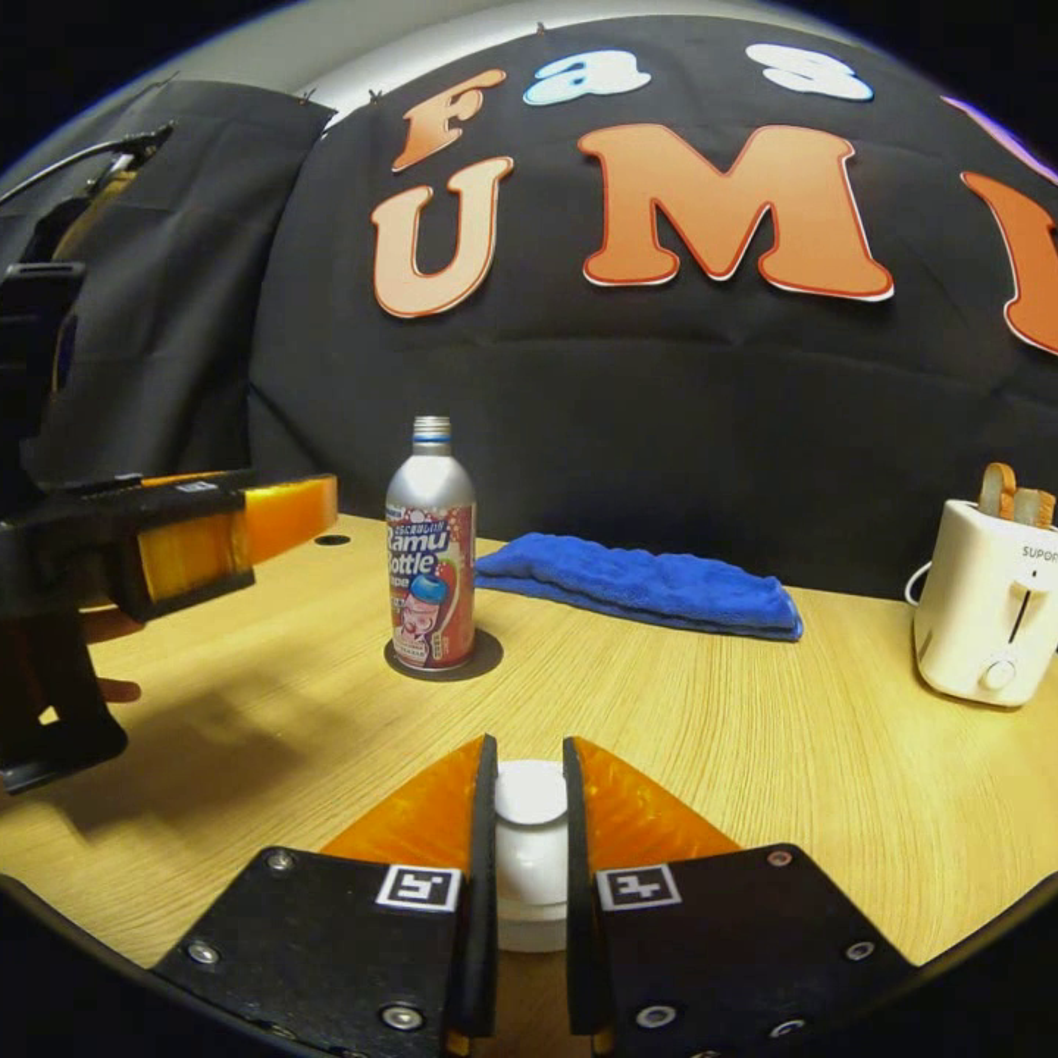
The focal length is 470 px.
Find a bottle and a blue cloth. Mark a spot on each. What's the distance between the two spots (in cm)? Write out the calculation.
Bottle: at (431, 566), depth ≈ 30.0 cm
Blue cloth: at (638, 584), depth ≈ 44.7 cm
Difference across the image ≈ 17.4 cm
Depth difference = 44.7 − 30.0 = 14.7 cm
Straight-line distance = √(difference across the image² + depth difference²) = √(17.4² + 14.7²) = 22.8 cm
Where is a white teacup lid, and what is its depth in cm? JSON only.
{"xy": [531, 803], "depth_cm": 11.0}
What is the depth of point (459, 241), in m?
0.584
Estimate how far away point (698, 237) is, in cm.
41.3
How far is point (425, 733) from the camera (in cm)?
24.9
